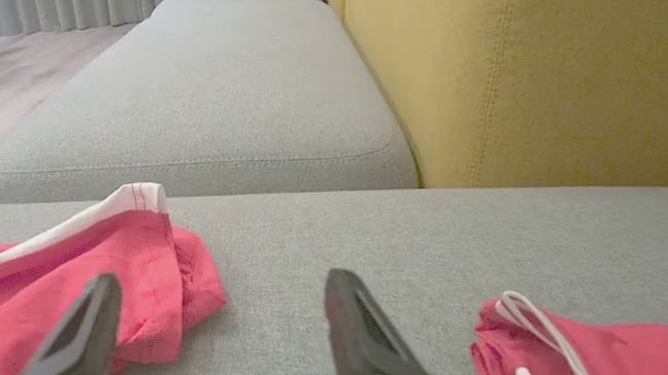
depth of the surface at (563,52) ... 49.8 centimetres
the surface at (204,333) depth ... 24.7 centimetres
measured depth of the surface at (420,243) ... 33.8 centimetres
